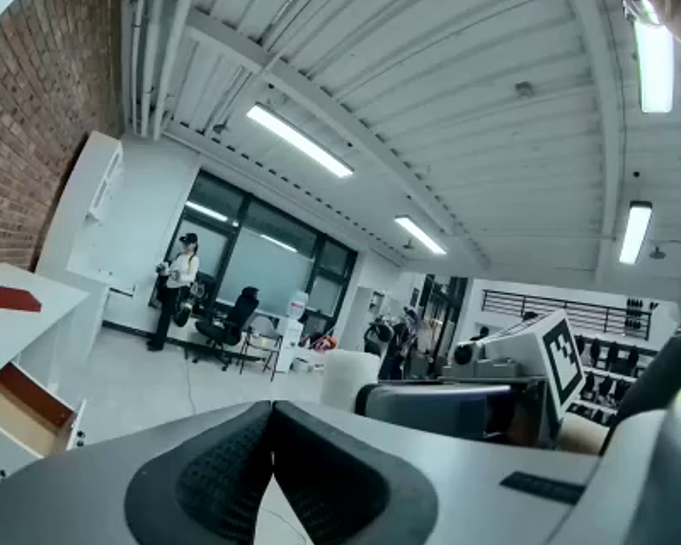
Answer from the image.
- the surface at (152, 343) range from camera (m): 2.7
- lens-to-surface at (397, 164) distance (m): 2.9
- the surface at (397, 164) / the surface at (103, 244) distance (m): 3.8
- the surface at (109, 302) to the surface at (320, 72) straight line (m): 3.7
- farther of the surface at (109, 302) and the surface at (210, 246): surface at (210, 246)
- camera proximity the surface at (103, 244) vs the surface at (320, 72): surface at (320, 72)
